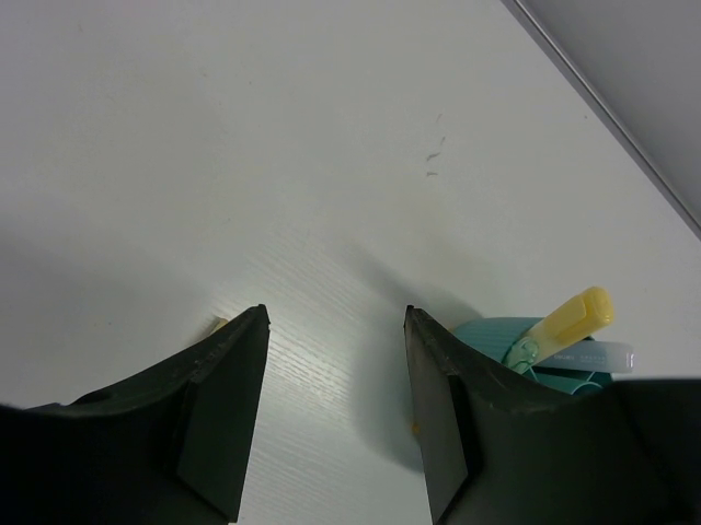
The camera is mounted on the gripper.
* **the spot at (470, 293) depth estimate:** 40 centimetres
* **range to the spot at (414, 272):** 38 centimetres
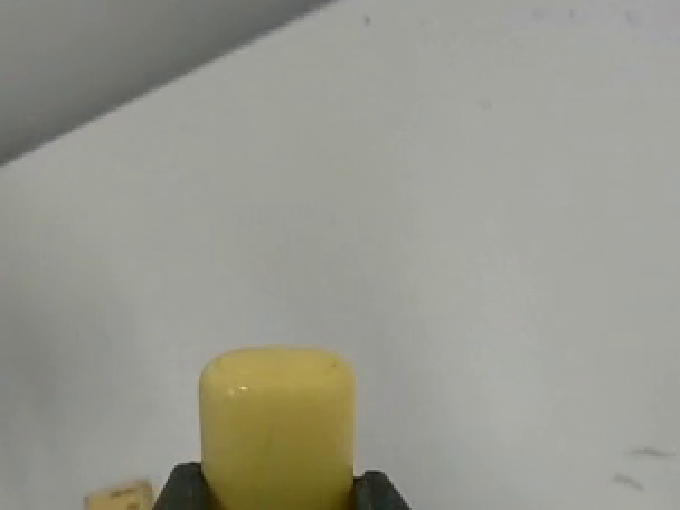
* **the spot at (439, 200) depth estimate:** 48 centimetres
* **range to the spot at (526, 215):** 47 centimetres
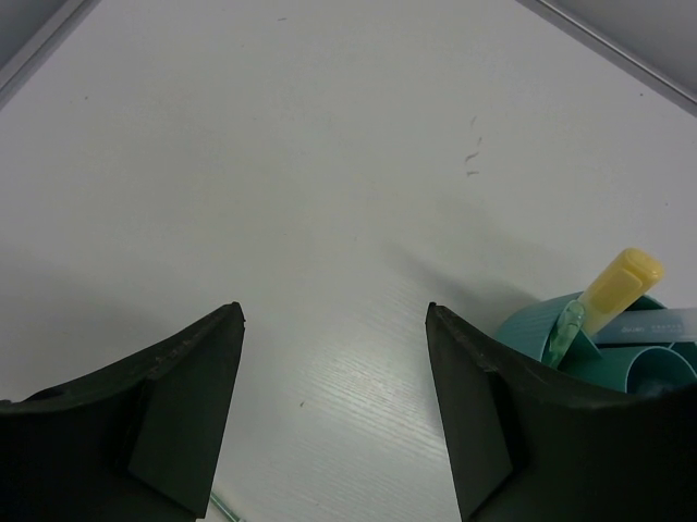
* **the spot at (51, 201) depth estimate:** 31 centimetres
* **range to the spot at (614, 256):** 43 centimetres
